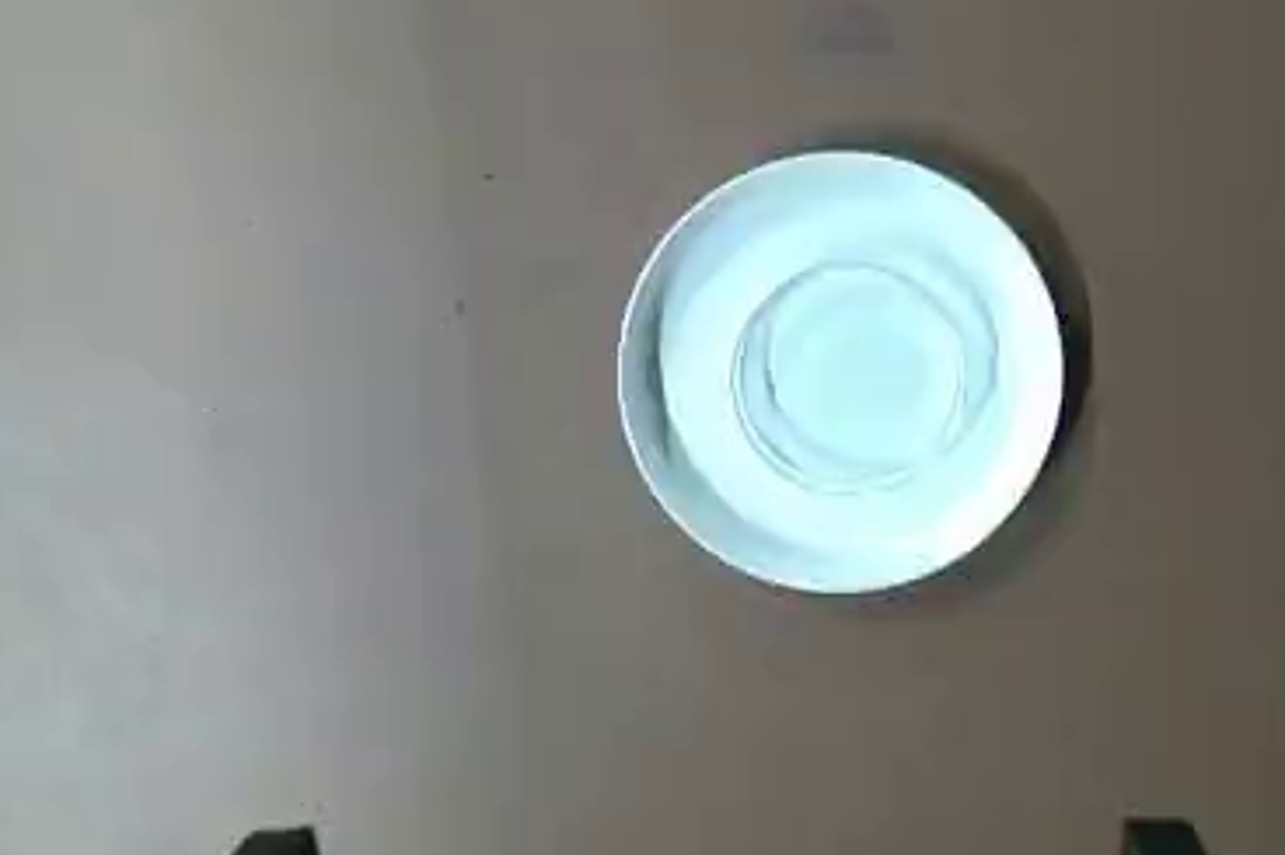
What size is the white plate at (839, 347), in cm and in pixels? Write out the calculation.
Physical span ~ 18.5 cm
Opposite edges: (839, 151), (839, 591)
Span in the image = 591 - 151 = 440 px
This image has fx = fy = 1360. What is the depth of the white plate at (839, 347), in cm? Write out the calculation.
Distance from the camera = focal length * physical span / span in the image = 1360 * 18.5 / 440 = 57.2 cm
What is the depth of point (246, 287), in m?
0.571
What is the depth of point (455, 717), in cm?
59.7
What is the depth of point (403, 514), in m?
0.585
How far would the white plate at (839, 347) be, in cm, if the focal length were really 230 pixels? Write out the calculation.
Distance from the camera = focal length * physical span / span in the image = 230 * 18.5 / 440 = 9.7 cm
